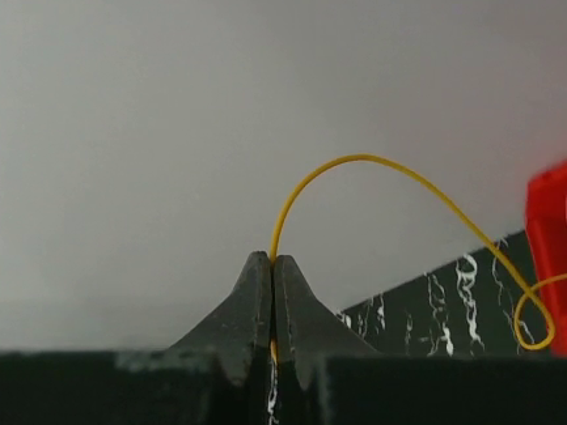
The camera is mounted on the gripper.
Q: How far off is the surface at column 168, row 73 from whoever took this picture? Answer in a sentence.
A: Relative to the camera, the surface at column 168, row 73 sits at a depth of 323 mm.
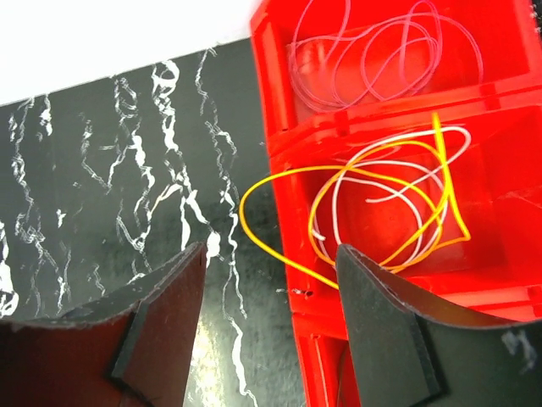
Q: How far off is the surface at column 283, row 382 from whoever took this picture? Answer in a sentence.
A: Relative to the camera, the surface at column 283, row 382 sits at a depth of 277 mm.
